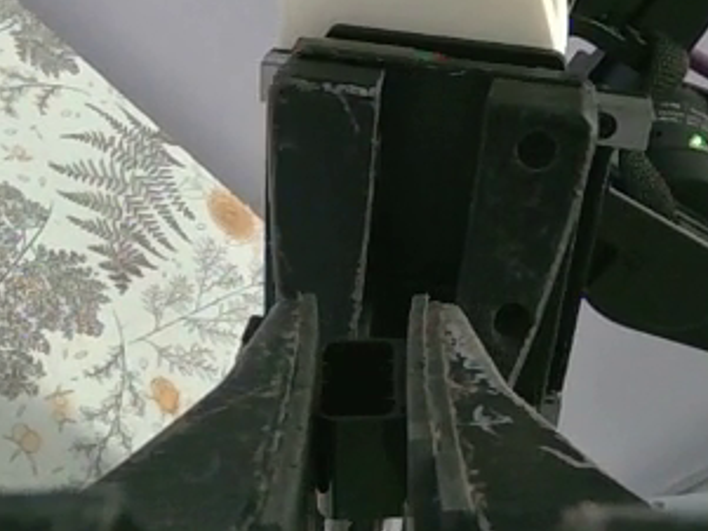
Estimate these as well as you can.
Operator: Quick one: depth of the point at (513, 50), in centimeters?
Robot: Approx. 19.0 centimeters
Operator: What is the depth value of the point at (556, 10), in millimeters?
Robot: Approx. 192 millimeters
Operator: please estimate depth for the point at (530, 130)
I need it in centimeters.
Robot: Approx. 18.2 centimeters
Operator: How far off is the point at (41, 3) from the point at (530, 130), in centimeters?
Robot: Approx. 56.2 centimeters
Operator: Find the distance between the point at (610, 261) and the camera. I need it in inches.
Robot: Approx. 10.9 inches
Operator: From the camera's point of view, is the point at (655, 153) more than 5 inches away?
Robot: Yes
